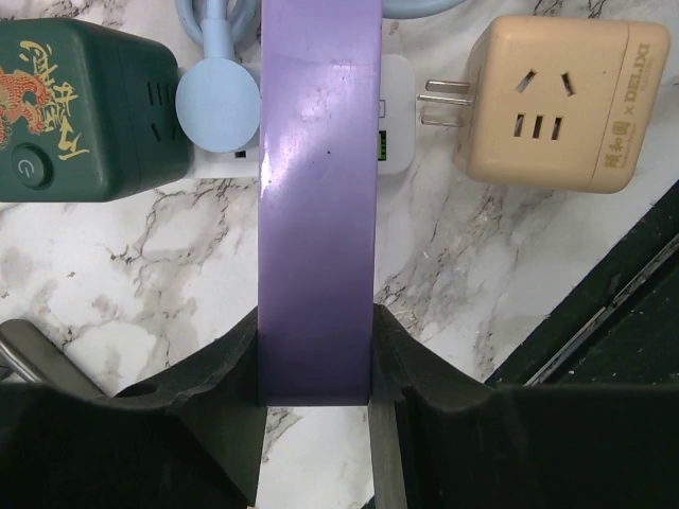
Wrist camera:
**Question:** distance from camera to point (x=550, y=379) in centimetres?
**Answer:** approximately 23.6 cm

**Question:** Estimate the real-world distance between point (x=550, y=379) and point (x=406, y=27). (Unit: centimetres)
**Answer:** approximately 20.3 cm

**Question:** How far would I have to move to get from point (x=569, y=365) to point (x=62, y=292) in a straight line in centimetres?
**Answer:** approximately 30.8 cm

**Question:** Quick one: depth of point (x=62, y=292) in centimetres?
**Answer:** approximately 26.0 cm

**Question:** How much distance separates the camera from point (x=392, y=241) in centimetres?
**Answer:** approximately 22.0 cm

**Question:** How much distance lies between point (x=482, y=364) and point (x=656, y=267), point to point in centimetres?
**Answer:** approximately 10.1 cm

